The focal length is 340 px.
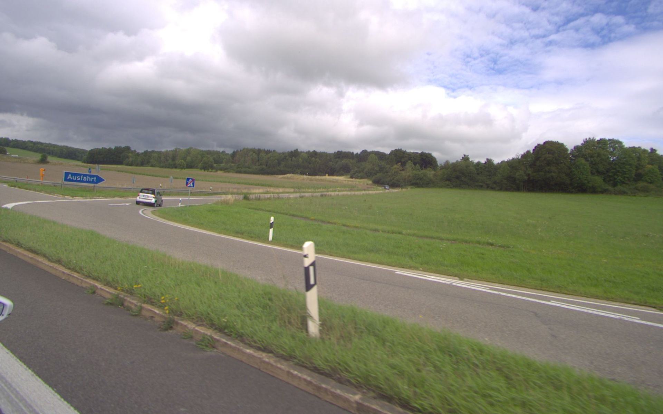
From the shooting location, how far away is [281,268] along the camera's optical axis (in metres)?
8.40

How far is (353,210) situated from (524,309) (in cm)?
2960

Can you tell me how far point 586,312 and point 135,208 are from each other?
2695 cm

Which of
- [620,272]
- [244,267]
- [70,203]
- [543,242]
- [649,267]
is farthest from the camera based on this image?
[70,203]

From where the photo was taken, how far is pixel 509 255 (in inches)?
567

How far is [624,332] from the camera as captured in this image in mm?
6166

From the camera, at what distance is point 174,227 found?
50.8 feet

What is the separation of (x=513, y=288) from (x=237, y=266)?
24.4 ft

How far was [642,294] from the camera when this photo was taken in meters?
9.91

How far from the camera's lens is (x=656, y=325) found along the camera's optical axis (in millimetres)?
6959

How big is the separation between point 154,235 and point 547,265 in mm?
14375

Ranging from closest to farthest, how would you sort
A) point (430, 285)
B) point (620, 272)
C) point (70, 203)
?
point (430, 285), point (620, 272), point (70, 203)

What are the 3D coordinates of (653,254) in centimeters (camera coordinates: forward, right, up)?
(1794, 1685, -193)

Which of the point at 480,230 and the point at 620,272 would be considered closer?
the point at 620,272

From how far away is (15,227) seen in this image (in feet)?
25.5

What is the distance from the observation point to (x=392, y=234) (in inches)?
721

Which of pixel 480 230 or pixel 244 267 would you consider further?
pixel 480 230

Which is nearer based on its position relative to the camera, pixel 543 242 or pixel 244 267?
pixel 244 267

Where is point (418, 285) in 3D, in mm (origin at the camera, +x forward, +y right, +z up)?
(8330, 2075, -1628)

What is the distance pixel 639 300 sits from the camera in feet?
30.9

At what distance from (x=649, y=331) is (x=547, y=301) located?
2.00 metres

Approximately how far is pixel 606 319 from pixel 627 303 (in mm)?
3081

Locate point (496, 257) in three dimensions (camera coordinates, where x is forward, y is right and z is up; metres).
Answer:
(14.05, 6.73, -1.63)
